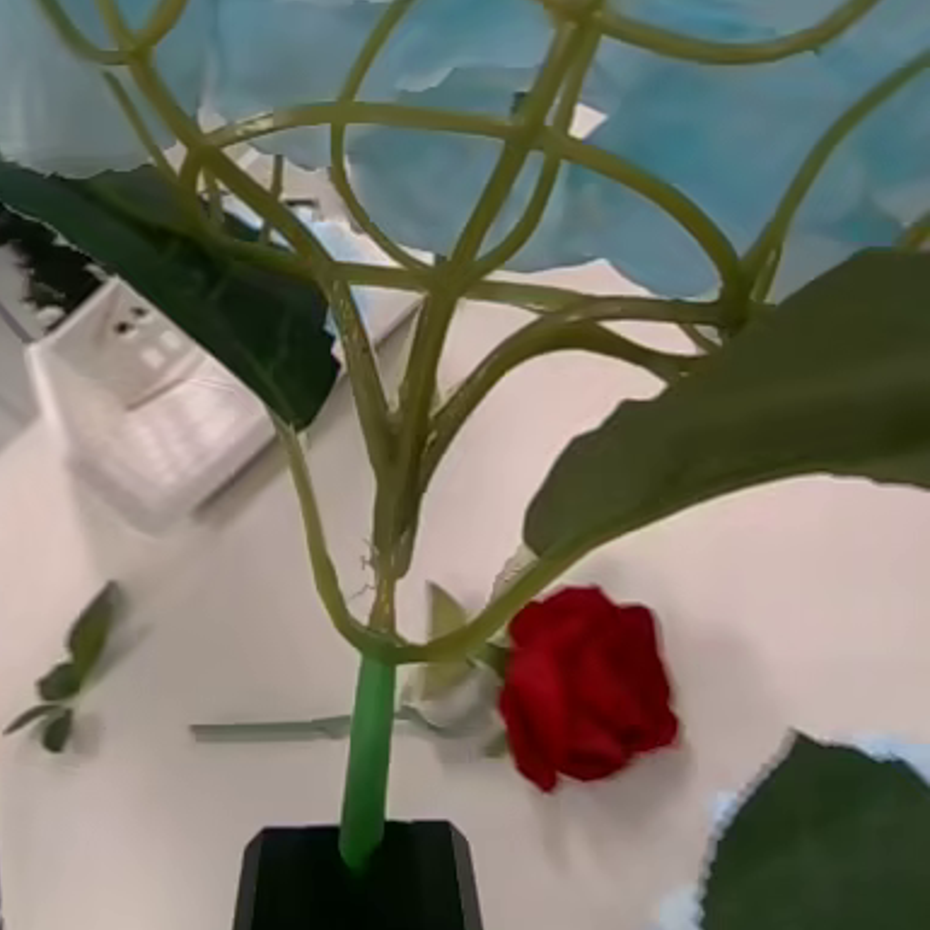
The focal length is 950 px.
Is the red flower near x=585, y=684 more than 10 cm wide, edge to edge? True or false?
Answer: False
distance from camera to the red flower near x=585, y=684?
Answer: 0.392 m
